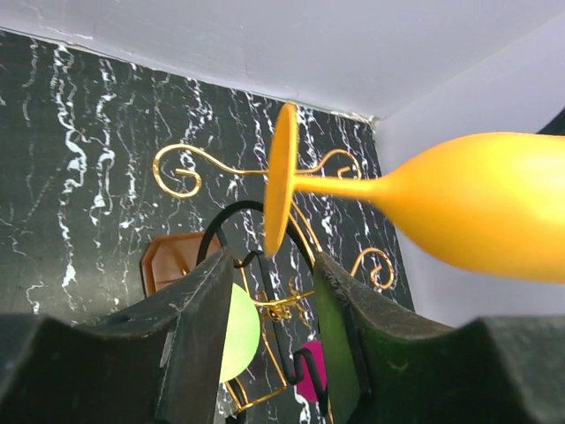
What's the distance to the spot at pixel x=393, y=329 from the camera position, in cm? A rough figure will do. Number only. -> 7
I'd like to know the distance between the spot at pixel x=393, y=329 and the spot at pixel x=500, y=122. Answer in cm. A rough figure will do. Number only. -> 84
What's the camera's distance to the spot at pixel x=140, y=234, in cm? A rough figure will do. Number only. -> 51
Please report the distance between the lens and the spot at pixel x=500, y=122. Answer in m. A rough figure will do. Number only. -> 0.73
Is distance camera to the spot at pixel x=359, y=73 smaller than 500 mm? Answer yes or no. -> no
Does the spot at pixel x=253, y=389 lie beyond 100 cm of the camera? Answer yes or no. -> no
